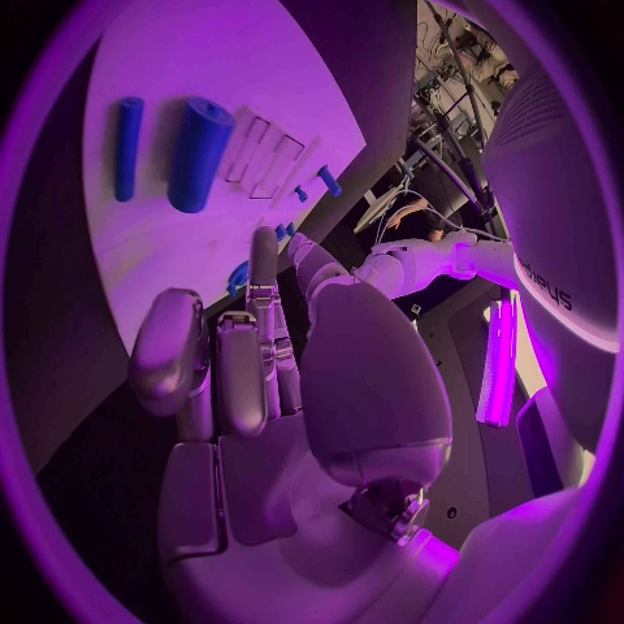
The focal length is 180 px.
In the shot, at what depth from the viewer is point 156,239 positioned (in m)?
0.122

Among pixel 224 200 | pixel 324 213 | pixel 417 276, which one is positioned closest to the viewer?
pixel 224 200

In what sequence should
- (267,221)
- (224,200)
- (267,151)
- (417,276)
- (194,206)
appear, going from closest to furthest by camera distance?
(194,206) → (267,151) → (224,200) → (267,221) → (417,276)

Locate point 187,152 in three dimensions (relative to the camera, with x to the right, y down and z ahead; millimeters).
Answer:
(-71, -75, 73)

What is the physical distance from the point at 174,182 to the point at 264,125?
7.9 centimetres

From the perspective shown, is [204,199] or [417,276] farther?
[417,276]

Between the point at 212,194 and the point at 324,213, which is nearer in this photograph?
the point at 212,194

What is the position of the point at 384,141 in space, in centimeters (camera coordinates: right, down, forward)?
(18.4, -33.0, 32.1)

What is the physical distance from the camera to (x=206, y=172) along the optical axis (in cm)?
8.7

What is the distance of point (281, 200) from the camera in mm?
250

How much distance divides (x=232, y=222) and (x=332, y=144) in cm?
17.3

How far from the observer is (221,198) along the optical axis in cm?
15.9

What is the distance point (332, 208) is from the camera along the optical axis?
498 mm

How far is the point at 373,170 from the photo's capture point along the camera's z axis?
46.6 centimetres

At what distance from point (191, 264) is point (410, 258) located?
1.416 feet

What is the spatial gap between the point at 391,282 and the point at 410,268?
2.52 inches

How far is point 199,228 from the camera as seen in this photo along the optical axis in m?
0.165

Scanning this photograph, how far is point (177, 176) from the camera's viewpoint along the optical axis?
0.265ft

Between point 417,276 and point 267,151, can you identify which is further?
point 417,276

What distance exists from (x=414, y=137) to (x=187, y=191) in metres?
0.749

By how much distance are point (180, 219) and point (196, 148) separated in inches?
3.23

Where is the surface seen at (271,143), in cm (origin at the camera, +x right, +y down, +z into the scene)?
(-3.3, -12.1, 12.8)

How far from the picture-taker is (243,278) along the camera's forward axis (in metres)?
0.346
